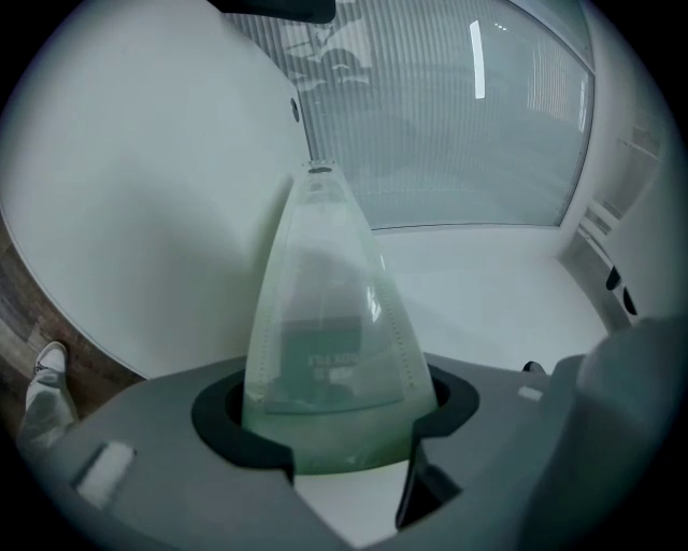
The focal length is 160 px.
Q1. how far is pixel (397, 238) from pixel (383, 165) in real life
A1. 31.7 cm

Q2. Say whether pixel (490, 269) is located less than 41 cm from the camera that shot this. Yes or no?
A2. no

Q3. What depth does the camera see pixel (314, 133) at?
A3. 43.3 cm

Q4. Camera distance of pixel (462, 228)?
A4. 65.4 cm

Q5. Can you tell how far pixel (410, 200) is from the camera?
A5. 58.9 cm

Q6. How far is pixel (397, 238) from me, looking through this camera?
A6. 70.1 cm

